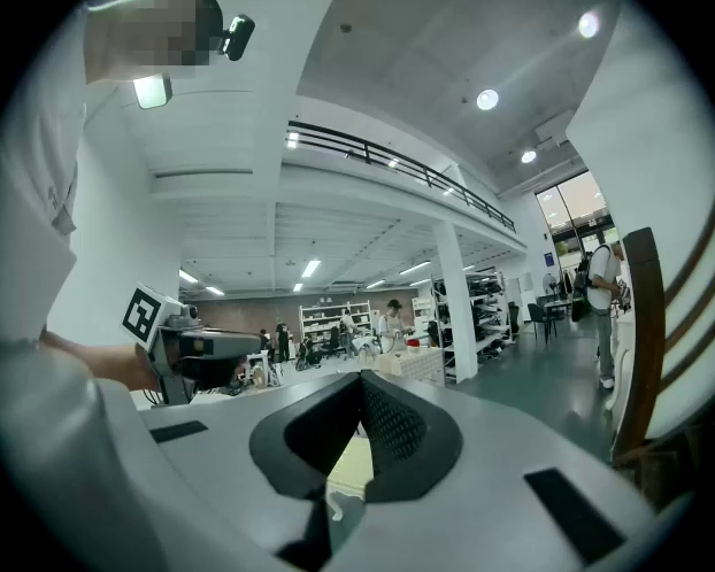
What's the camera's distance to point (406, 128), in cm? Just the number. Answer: 302.4
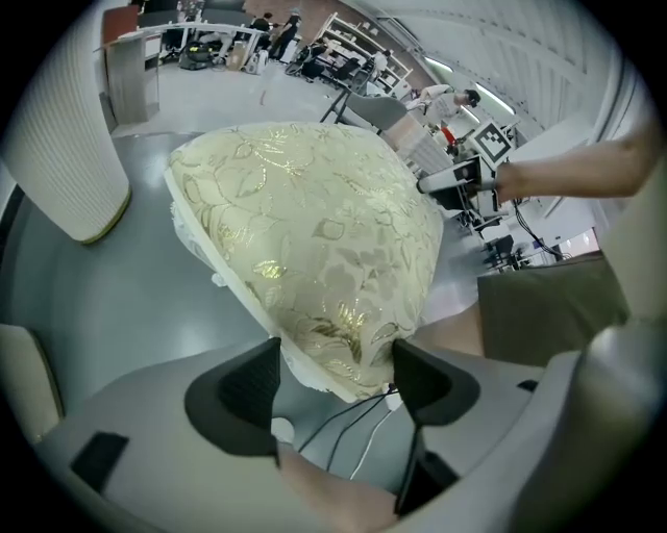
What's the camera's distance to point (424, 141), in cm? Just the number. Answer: 108.2
